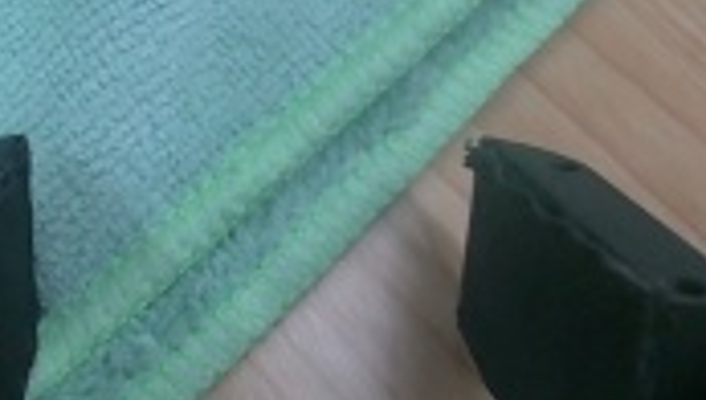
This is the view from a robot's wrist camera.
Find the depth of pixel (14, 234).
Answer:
About 7.8 centimetres from the camera.
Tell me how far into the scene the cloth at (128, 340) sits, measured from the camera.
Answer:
About 8.9 centimetres from the camera.
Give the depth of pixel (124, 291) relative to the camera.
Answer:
Around 8.9 centimetres.
